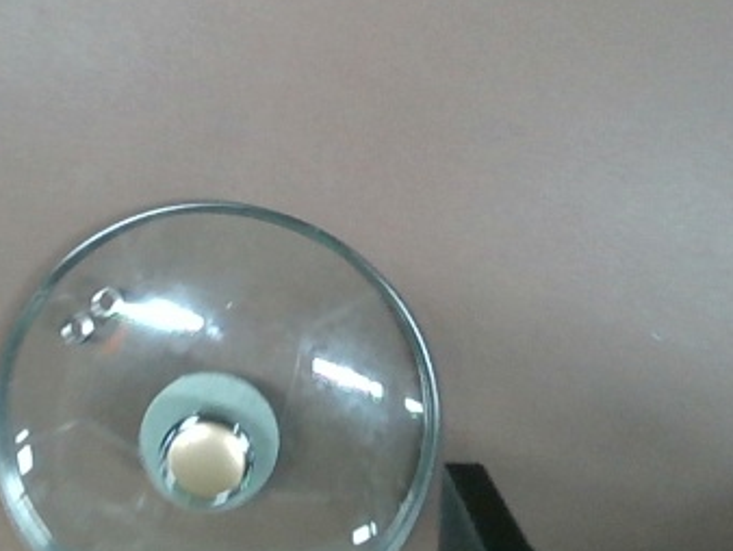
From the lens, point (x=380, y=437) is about 47.0cm away.
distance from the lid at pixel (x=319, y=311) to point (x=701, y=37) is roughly 25.3cm
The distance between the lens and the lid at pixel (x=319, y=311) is 45.8cm.
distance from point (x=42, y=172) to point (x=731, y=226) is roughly 37.5cm
